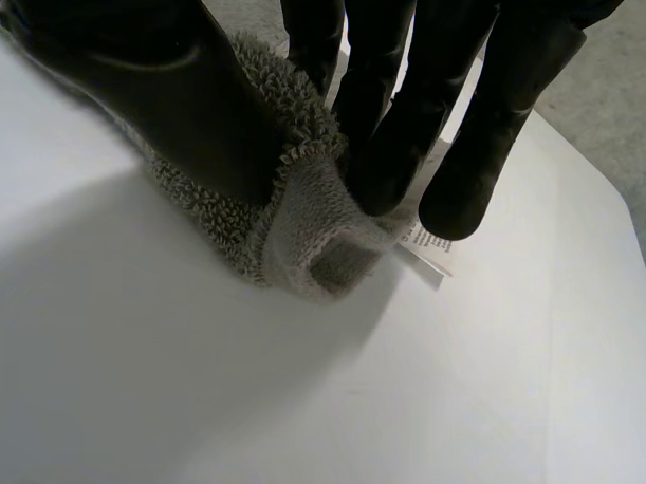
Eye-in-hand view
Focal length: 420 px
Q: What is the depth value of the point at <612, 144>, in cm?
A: 55.8 centimeters, roughly.
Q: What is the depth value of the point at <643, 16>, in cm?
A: 48.7 centimeters, roughly.
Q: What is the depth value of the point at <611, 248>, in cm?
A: 38.7 centimeters, roughly.
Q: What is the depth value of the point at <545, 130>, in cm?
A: 54.4 centimeters, roughly.
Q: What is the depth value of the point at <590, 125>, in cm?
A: 56.0 centimeters, roughly.
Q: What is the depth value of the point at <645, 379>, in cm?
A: 26.9 centimeters, roughly.
